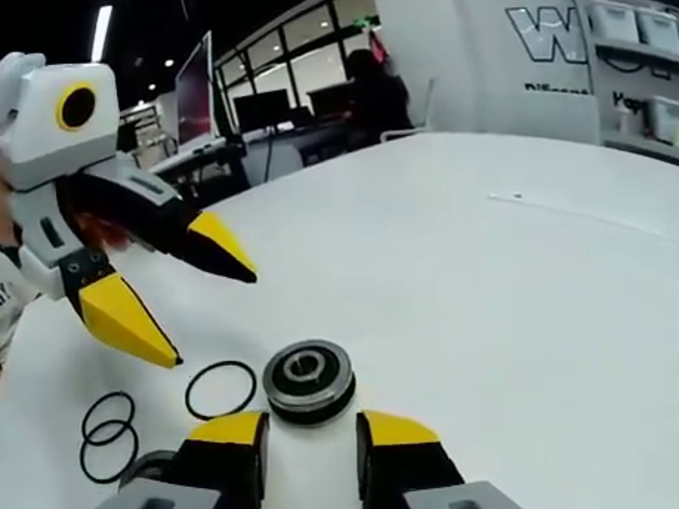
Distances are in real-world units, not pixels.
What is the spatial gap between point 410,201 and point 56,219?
0.359m

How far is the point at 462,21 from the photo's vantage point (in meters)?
1.670

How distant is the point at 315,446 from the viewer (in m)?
0.117

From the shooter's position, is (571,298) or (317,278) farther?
(317,278)

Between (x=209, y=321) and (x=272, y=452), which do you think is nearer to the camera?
(x=272, y=452)

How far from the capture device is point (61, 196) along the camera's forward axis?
0.425 feet

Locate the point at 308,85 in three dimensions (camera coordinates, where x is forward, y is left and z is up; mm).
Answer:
(3742, 376, 2269)

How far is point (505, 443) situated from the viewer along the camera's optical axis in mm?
100

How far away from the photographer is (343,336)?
7.16 inches

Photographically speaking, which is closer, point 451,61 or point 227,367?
point 227,367

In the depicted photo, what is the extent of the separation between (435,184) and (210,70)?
474 mm

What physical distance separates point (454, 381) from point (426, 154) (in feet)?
2.002

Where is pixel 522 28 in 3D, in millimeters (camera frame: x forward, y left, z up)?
(1517, -1361, 1599)

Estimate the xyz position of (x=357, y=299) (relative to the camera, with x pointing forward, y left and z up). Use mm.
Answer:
(215, -12, -31)

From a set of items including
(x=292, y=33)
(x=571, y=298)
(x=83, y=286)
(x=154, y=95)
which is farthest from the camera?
(x=154, y=95)

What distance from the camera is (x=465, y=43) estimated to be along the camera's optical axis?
1.748 m

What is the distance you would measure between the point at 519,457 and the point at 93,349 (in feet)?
0.978

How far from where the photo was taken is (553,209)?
296 mm

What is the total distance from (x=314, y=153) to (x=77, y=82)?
2078 mm

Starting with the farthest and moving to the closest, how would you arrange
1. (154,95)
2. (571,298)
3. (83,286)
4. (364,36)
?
(154,95), (364,36), (571,298), (83,286)

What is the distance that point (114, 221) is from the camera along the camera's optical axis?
0.159 metres

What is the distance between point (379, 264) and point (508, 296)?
0.107m

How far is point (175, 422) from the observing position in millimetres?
132
